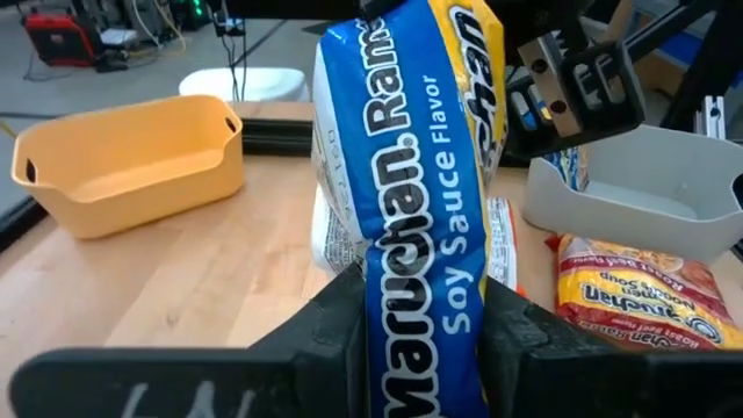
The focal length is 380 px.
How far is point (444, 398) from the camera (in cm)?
7.3
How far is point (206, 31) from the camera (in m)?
3.993
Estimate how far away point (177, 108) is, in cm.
45.3
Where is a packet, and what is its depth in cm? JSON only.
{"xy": [409, 83], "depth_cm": 7.9}
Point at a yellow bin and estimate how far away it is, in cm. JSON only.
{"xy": [120, 166], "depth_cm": 44.5}
